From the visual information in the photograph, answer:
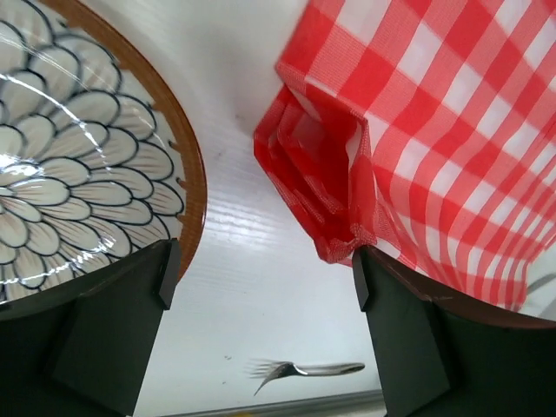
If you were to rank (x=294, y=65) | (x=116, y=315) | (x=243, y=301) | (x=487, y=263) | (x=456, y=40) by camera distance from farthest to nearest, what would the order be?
(x=487, y=263), (x=243, y=301), (x=456, y=40), (x=294, y=65), (x=116, y=315)

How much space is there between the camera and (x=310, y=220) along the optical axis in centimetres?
20.7

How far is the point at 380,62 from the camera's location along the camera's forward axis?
219 millimetres

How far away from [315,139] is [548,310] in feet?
2.55

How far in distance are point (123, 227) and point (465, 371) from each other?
0.18 meters

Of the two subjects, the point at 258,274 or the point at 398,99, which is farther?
the point at 258,274

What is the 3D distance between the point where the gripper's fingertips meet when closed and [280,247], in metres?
0.13

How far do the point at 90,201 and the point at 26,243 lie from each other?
4.1 centimetres

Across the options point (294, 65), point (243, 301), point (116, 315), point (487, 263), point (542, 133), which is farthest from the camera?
point (487, 263)

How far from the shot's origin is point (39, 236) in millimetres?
185

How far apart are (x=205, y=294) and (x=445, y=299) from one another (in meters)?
0.22

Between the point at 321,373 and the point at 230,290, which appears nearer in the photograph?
the point at 230,290

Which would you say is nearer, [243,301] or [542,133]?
[243,301]

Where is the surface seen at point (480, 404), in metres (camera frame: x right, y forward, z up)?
(0.039, 0.065, -0.037)

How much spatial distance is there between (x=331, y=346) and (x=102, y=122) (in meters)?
0.35

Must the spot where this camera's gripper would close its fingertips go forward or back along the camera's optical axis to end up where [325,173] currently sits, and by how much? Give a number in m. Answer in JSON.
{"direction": "forward", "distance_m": 0.070}

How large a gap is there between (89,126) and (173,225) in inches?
2.61

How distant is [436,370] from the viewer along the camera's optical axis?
0.08 metres

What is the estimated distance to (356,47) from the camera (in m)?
0.21

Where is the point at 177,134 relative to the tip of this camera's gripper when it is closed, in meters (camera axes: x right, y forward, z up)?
(-0.042, 0.014, 0.054)

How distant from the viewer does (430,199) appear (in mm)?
309

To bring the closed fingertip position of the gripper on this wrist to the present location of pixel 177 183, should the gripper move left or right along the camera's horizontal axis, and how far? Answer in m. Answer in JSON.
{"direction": "left", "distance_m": 0.048}

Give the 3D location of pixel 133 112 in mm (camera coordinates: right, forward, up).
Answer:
(-69, 161, 47)

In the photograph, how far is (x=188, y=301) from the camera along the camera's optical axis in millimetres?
268

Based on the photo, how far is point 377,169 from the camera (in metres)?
0.26

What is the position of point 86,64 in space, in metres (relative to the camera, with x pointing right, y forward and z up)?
(-0.081, 0.143, 0.062)

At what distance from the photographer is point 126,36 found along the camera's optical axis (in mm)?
160
